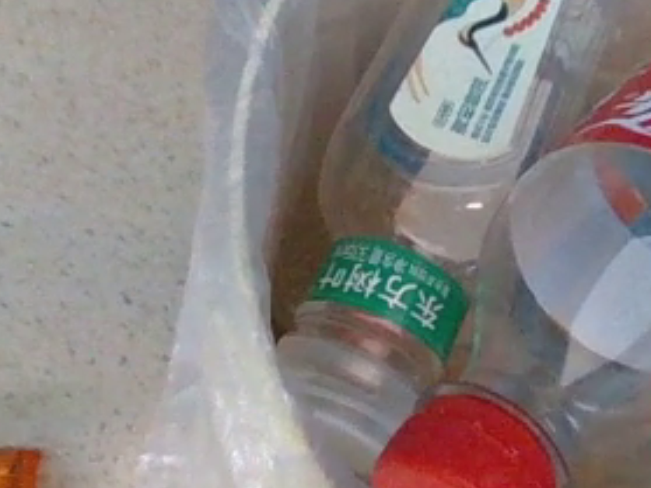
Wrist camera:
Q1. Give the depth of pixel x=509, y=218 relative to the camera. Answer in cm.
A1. 19.6

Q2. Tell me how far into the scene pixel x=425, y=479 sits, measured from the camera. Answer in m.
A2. 0.149

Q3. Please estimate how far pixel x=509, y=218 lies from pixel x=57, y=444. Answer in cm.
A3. 32.2

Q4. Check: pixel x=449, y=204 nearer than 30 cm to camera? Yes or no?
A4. Yes.

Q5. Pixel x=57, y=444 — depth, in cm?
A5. 45.3

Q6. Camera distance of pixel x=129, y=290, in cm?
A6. 48.9

